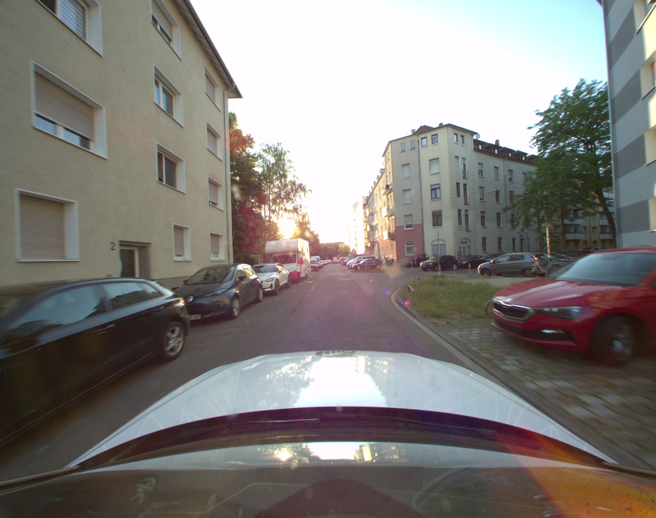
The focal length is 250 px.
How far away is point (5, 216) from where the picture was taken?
5.15 m

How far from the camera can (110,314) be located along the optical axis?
299 centimetres

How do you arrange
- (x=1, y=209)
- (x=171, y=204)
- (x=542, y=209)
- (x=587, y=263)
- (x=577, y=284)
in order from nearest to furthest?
(x=577, y=284) < (x=587, y=263) < (x=1, y=209) < (x=171, y=204) < (x=542, y=209)

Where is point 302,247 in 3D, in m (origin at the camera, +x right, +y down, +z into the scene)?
(-2.29, -0.77, 18.74)

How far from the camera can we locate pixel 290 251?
16753 mm

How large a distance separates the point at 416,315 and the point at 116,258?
9.21 metres

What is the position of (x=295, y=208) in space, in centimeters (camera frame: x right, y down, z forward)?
(-456, -601, 3054)

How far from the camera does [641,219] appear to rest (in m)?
10.9

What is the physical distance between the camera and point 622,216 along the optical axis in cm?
1231

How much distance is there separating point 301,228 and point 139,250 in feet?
74.2

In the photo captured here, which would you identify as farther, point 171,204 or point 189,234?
point 189,234

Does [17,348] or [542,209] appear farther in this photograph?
[542,209]

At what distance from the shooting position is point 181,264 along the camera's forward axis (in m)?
11.0

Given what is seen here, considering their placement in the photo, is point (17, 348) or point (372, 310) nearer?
point (17, 348)

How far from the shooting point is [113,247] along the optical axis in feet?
25.1

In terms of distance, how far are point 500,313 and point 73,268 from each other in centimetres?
998

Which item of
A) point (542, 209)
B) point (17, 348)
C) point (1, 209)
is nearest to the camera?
point (17, 348)

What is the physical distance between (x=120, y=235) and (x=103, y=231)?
2.02 ft

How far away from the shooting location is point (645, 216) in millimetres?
10645

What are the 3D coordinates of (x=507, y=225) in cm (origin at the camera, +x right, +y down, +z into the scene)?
(2593, -472, 3630)

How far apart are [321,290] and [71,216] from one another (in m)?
9.03

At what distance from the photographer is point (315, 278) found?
20.7 metres

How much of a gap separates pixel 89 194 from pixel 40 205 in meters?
1.09
